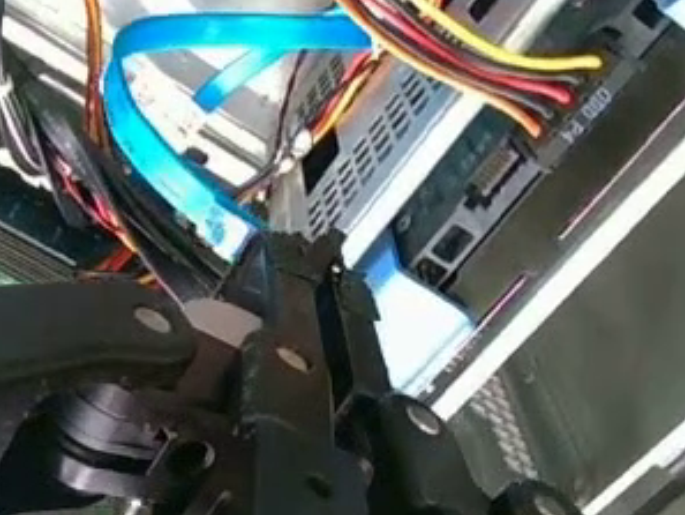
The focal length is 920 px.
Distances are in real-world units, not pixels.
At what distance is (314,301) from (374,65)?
0.12 metres

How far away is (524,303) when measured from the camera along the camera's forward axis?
7.81 inches

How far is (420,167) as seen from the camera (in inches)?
7.45

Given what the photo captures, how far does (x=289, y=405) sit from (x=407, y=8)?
0.09 metres

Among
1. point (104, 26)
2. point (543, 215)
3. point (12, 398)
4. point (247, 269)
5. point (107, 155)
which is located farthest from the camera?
point (104, 26)

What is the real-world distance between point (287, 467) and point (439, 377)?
0.12 m

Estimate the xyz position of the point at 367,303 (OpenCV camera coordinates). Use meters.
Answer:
(0.004, 0.008, 0.153)

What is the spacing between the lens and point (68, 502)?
10.0 centimetres

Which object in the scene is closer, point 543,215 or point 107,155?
point 543,215

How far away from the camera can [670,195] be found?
0.938 feet

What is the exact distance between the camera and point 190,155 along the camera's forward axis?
33.0cm

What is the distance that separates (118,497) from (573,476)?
0.18 meters

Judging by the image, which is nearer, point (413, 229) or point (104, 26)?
point (413, 229)

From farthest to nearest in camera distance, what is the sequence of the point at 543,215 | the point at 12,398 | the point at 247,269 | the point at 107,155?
the point at 107,155, the point at 543,215, the point at 247,269, the point at 12,398

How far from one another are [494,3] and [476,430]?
0.365 ft

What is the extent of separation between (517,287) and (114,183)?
0.12 m

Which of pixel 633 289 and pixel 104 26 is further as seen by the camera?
pixel 104 26

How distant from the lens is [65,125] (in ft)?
0.84

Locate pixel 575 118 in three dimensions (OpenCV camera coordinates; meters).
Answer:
(0.041, -0.024, 0.171)

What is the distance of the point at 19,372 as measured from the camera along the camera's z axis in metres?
0.09

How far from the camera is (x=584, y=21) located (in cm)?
18.4

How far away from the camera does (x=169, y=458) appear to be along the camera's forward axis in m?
0.11

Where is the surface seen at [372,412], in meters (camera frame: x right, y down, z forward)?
(0.004, 0.021, 0.127)
